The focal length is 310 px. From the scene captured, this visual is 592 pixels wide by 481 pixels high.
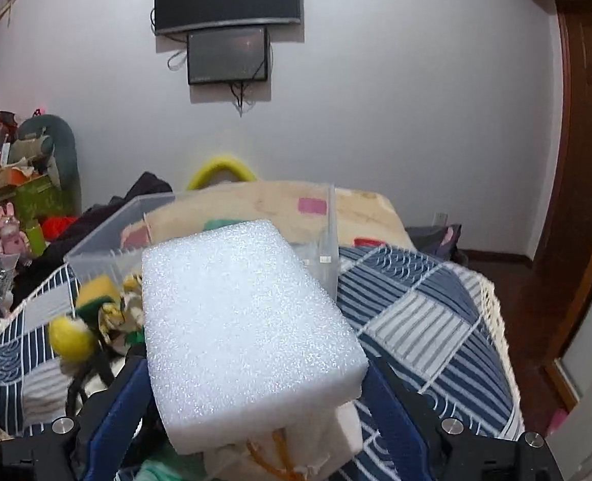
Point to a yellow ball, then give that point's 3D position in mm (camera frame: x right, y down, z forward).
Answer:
(73, 339), at (-183, 77, 204)

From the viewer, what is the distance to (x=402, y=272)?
321 mm

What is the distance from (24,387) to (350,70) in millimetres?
1680

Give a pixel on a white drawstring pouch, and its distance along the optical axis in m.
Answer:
(315, 459), 0.122 m

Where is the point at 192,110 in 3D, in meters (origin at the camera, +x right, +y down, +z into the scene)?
(-0.510, -0.690, 1.484)

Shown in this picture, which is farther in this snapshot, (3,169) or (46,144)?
(46,144)

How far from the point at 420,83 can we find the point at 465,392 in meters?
1.665

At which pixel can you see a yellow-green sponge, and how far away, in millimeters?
(96,298), 204 millimeters

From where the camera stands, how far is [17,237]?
0.815m

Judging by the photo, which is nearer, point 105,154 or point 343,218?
point 343,218

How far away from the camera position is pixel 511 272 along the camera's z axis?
5.778 ft

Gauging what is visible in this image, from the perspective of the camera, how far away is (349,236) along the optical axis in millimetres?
710

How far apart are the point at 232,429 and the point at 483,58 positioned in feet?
6.669

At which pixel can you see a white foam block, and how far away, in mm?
(249, 331), 110 mm

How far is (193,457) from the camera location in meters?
0.131

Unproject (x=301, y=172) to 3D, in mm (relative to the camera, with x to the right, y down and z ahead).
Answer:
(33, -358, 1649)

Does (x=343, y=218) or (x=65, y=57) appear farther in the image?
(x=65, y=57)

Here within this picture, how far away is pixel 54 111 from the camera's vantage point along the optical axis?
1.378 meters

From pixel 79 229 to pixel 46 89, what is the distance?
1.311 metres

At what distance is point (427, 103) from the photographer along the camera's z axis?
1.490 metres

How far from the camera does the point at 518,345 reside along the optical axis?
1.167 meters

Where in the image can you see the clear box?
[111, 239]
